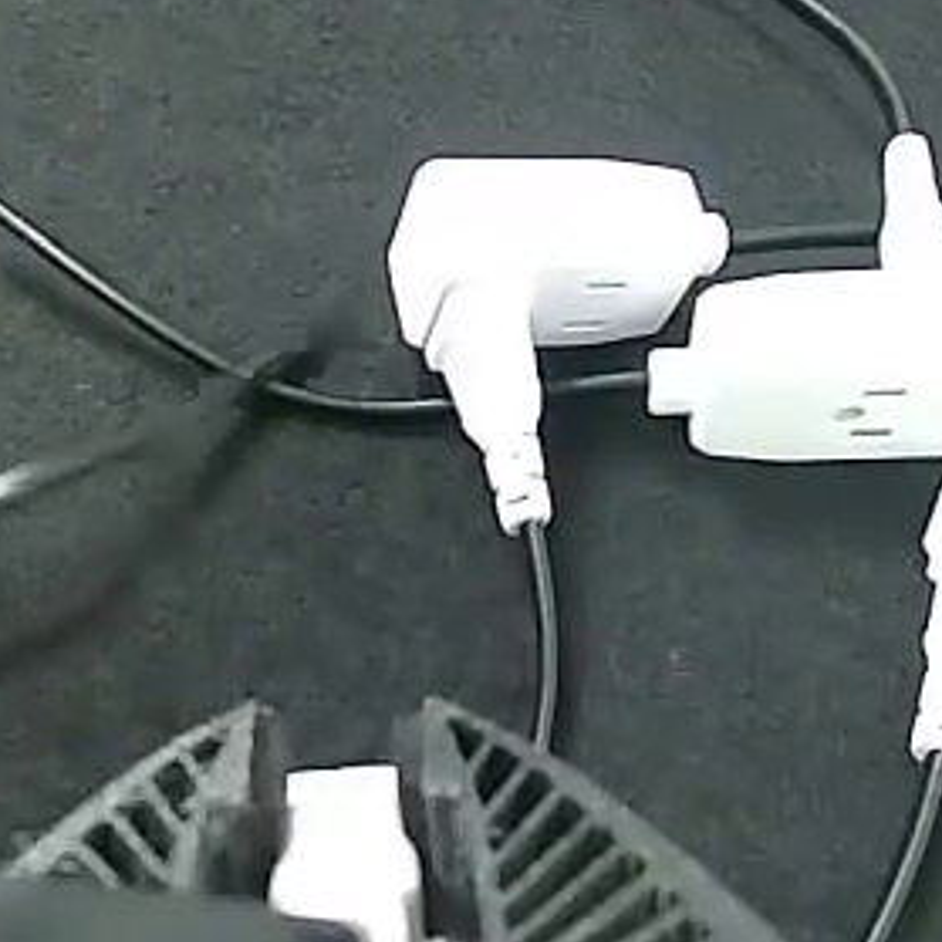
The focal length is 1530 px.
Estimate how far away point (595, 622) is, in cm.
24.1
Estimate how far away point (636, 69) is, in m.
0.308
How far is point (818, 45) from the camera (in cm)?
31.4
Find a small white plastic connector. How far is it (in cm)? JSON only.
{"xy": [825, 362], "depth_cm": 24.1}
